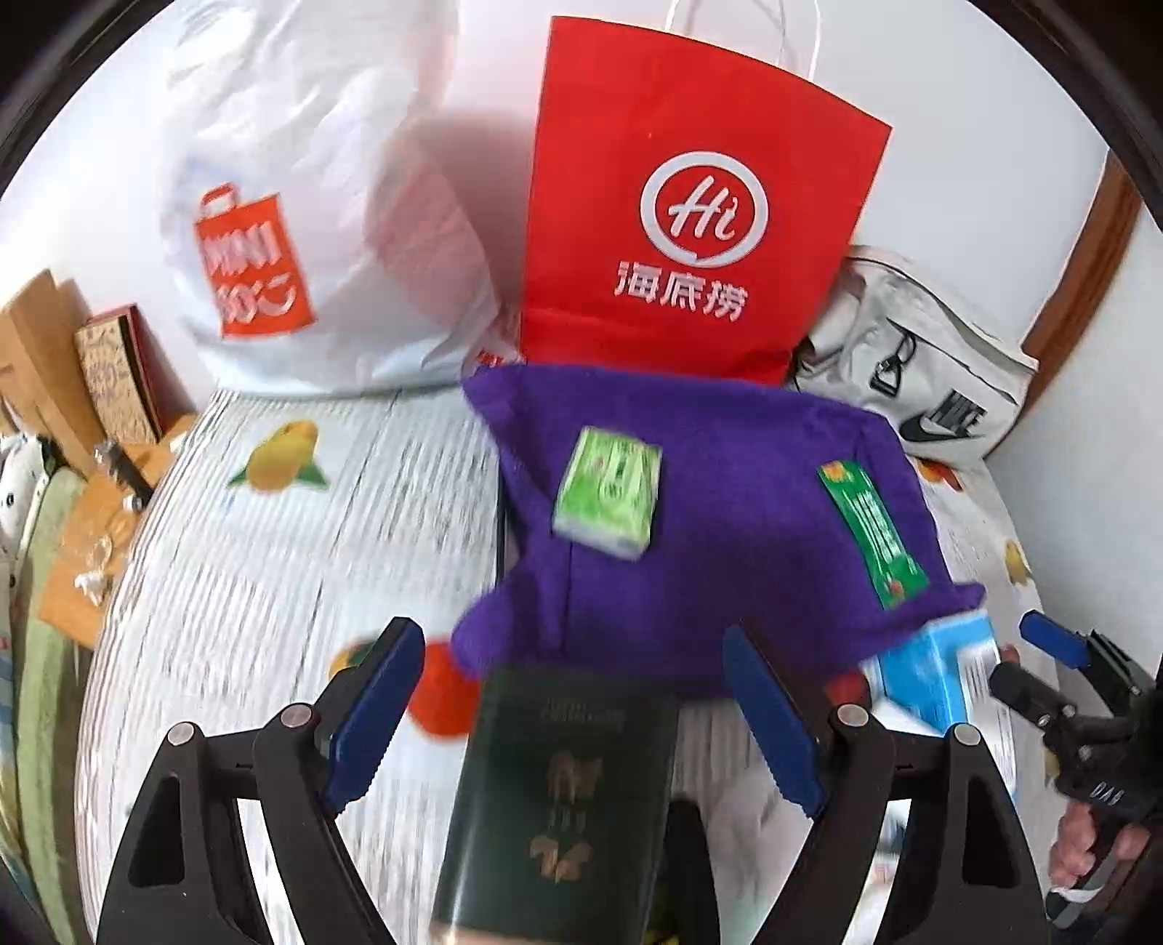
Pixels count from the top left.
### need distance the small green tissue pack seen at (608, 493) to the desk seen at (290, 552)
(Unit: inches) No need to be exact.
8 inches

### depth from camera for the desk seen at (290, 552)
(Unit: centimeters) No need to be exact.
23 centimeters

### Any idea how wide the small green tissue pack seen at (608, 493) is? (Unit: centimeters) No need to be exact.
5 centimeters

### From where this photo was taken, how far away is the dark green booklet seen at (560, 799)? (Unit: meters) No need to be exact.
0.13 meters

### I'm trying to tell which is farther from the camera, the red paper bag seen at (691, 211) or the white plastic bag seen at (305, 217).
the red paper bag

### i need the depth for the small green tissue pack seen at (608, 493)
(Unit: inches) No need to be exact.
10 inches

